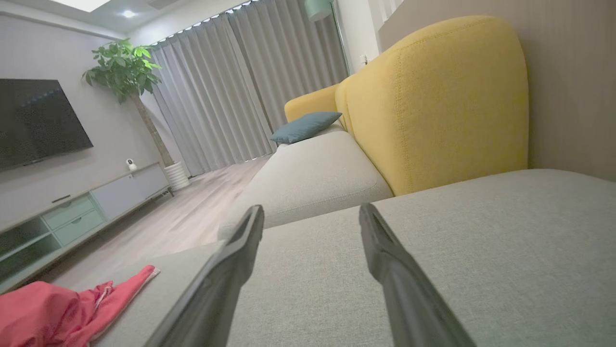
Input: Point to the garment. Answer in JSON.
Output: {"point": [62, 311]}
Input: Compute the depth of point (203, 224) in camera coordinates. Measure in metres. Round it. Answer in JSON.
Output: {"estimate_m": 1.8}
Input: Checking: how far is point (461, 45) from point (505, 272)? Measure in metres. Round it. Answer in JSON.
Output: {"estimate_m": 0.5}
